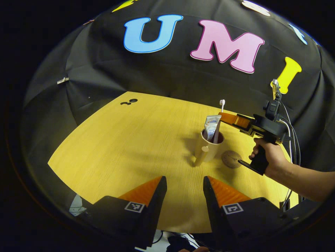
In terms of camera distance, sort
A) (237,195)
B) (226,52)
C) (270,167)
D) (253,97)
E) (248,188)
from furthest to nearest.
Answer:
(253,97) > (226,52) > (248,188) > (270,167) > (237,195)

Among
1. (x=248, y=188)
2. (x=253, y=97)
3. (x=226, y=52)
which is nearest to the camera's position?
(x=248, y=188)

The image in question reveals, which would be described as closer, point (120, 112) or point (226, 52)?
point (226, 52)

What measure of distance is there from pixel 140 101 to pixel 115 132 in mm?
320

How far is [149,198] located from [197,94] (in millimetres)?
659

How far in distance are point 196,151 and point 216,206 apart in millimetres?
307

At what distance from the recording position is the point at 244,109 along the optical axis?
0.598 meters

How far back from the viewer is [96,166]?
1.019 feet

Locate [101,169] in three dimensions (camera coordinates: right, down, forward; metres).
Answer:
(-0.231, 0.160, 0.306)

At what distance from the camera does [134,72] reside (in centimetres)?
60.7

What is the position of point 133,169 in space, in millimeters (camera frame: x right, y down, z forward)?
(-113, 155, 324)

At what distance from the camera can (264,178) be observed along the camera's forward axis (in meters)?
0.271

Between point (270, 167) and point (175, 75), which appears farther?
point (175, 75)

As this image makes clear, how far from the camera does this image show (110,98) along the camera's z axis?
737mm

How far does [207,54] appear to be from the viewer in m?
0.429

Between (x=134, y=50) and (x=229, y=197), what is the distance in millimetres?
729

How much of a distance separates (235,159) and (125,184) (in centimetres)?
40.9

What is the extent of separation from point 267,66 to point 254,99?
26.6cm

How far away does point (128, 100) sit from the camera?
27.06 inches

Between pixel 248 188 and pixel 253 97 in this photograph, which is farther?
pixel 253 97

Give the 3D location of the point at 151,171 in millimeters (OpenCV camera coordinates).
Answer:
(-56, 158, 324)

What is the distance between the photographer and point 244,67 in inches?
16.11

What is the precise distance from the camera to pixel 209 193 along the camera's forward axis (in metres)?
0.092
